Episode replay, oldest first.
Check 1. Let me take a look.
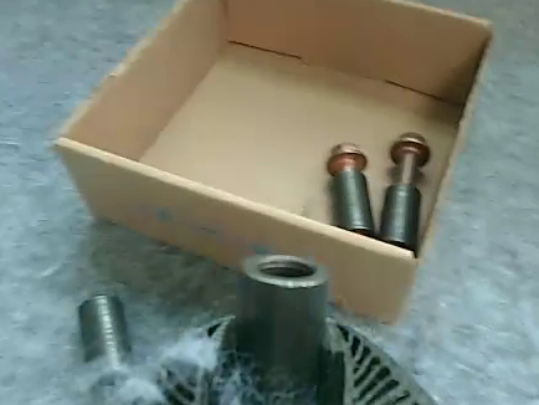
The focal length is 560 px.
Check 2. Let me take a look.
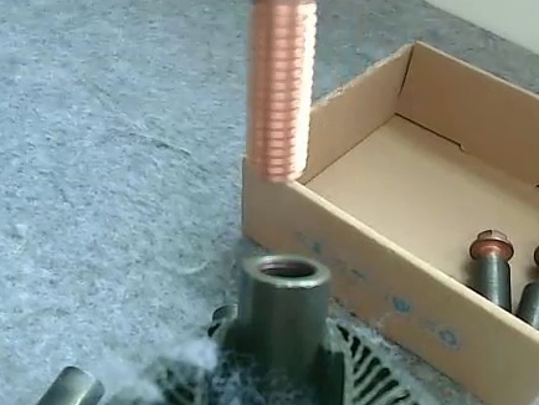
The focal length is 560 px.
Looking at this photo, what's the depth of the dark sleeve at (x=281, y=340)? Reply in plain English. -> In this image, the depth of the dark sleeve at (x=281, y=340) is roughly 4.1 in.
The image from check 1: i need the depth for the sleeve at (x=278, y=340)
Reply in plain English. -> The scene depth at the sleeve at (x=278, y=340) is 4.2 in.
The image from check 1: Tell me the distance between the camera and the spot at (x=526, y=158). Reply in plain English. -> Along the camera's viewing axis, the spot at (x=526, y=158) is 11.4 in out.
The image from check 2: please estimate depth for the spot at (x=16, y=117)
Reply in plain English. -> The range from the camera to the spot at (x=16, y=117) is 13.6 in.
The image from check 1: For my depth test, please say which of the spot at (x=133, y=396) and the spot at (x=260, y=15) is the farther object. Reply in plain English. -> Of the two, the spot at (x=133, y=396) and the spot at (x=260, y=15), the farther is the spot at (x=260, y=15).
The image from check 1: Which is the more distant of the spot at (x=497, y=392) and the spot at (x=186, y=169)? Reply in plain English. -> Of the spot at (x=497, y=392) and the spot at (x=186, y=169), the more distant from the viewpoint is the spot at (x=186, y=169).
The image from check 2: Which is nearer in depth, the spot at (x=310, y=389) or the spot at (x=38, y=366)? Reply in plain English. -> Between the spot at (x=38, y=366) and the spot at (x=310, y=389), the nearer to the camera turns out to be the spot at (x=310, y=389).
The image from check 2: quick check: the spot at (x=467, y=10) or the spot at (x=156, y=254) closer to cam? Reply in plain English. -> In the comparison between the spot at (x=467, y=10) and the spot at (x=156, y=254), the closer to the camera is the spot at (x=156, y=254).
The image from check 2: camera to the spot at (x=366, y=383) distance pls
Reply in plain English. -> The spot at (x=366, y=383) appears at a camera distance of 4.0 in.
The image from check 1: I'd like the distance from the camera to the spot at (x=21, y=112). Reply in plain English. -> From the lens, the spot at (x=21, y=112) is about 13.0 in away.
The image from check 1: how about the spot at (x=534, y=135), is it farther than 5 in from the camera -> yes
